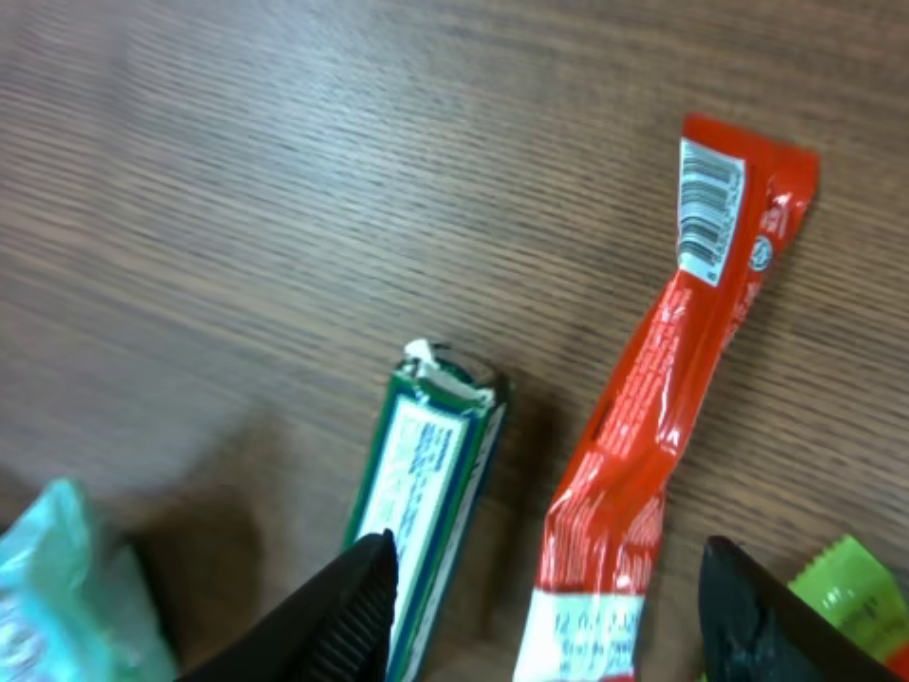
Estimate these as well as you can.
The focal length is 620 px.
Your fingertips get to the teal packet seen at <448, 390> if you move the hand 2 cm left, 0 cm up and 5 cm forward.
